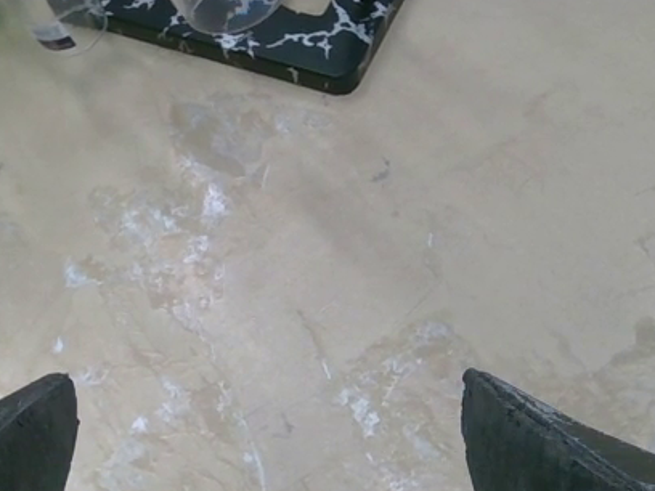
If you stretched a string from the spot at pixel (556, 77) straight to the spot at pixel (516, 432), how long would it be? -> 391 millimetres
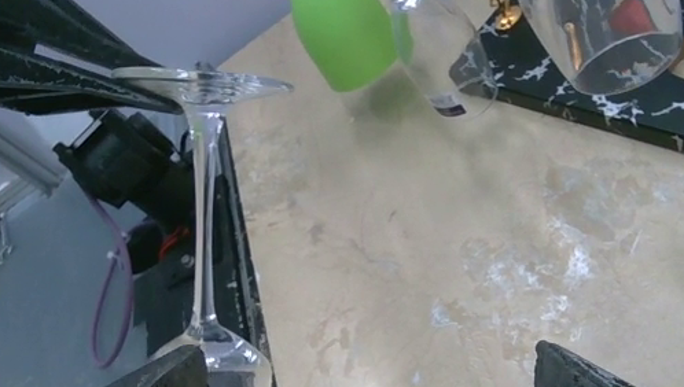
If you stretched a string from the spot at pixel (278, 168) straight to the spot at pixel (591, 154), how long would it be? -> 323 millimetres
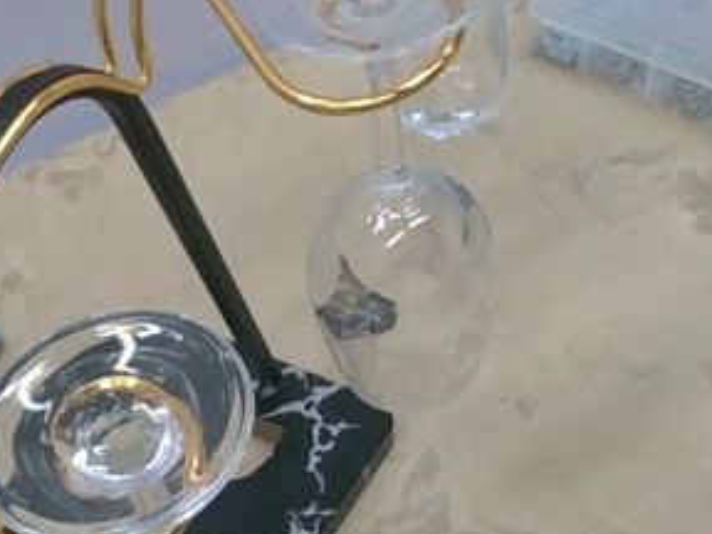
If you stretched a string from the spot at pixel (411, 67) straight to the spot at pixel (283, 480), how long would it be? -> 263 millimetres
